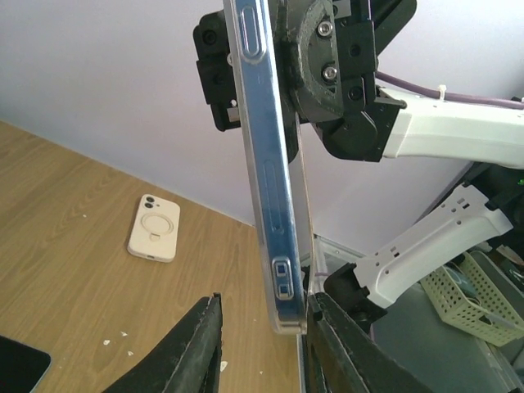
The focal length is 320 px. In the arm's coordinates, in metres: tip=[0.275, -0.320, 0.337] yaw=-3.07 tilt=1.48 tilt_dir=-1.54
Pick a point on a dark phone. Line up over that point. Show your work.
Dark phone: pixel (24, 364)
Where the gripper would land: (263, 315)
Offset right in the image: about -0.119 m
Offset up in the image: about 0.126 m, after correcting for the viewing angle (in raw pixels, the point is below the landing spot)
Image right, in the arm's axes = (cos(yaw), sin(yaw)) = (cos(-3.07), sin(-3.07)) = (-0.997, -0.072)
Image up, in the arm's axes = (-sin(yaw), cos(yaw)) = (0.072, -0.997)
Move = offset right * image right + offset up * image up = -0.119 * (-0.997, -0.072) + 0.126 * (0.072, -0.997) = (0.128, -0.117) m
Goal = tip + move = (0.275, -0.320) + (0.128, -0.117) = (0.403, -0.437) m
Length of the move = sqrt(0.128^2 + (-0.117)^2) = 0.173 m
Lined up before moving (within 0.02 m)? 0.173 >= 0.02, so no
